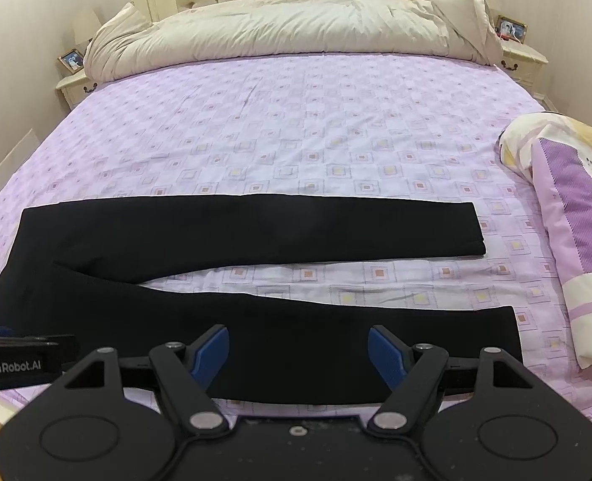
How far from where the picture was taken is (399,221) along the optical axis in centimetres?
37.7

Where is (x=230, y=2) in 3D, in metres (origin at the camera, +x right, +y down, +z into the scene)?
(-0.357, -1.314, 1.309)

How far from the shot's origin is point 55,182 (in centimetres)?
54.0

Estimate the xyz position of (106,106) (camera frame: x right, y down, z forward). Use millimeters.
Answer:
(-612, -448, 811)

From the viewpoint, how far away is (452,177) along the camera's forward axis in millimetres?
434

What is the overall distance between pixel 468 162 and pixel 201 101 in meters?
0.613

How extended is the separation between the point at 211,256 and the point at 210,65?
867 millimetres

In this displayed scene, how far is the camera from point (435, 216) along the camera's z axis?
0.378 meters

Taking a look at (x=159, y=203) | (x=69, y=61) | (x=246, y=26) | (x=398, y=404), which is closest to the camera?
(x=398, y=404)

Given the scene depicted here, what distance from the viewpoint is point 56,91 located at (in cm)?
145.7

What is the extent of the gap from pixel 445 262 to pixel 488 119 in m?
0.492

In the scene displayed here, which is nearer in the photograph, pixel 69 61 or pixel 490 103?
pixel 490 103

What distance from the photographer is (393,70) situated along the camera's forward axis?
2.606 feet

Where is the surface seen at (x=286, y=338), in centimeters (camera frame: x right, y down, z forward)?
(-0.9, 9.3, 28.6)

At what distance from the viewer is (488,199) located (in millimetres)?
400

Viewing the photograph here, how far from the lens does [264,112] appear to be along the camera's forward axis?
1.993 feet

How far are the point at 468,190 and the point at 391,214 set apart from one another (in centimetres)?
14.7

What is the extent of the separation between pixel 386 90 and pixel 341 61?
27.2 centimetres

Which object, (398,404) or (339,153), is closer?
(398,404)

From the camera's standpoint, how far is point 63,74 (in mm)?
1449

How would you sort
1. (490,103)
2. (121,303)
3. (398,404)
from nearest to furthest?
(398,404)
(121,303)
(490,103)

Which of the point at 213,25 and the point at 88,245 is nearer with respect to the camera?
the point at 88,245

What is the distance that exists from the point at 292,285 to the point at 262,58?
90.7cm
